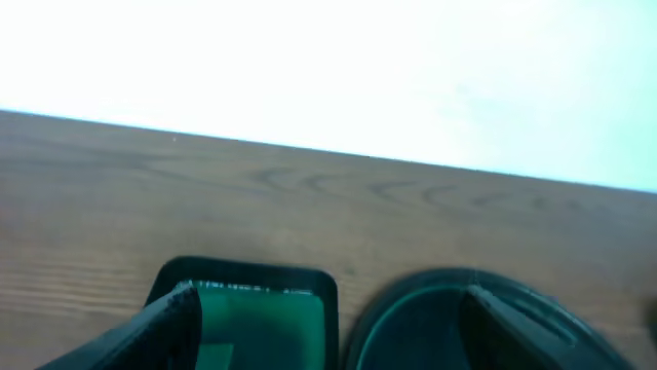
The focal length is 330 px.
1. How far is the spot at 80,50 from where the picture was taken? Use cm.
approx. 49.4cm
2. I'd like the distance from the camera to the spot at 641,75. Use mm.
approx. 577mm
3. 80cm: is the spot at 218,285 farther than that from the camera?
nope
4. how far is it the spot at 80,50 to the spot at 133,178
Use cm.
approx. 21.1cm
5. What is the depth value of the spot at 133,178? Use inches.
approx. 19.0in
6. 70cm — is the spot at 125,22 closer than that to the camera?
yep
